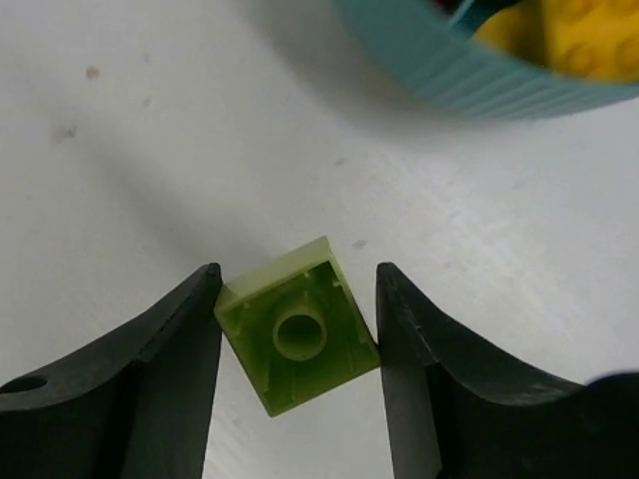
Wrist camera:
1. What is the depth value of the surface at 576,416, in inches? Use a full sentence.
From where the picture was taken, the surface at 576,416 is about 1.6 in away.
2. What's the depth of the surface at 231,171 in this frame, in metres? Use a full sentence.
The surface at 231,171 sits 0.229 m from the camera.
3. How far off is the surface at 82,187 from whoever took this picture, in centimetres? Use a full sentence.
Along the camera's viewing axis, the surface at 82,187 is 22.5 cm out.
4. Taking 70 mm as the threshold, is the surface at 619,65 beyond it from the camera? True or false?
True.
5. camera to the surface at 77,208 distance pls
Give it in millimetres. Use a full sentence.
The range from the camera to the surface at 77,208 is 225 mm.
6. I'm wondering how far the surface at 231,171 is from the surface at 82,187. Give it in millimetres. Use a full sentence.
The distance from the surface at 82,187 to the surface at 231,171 is 60 mm.
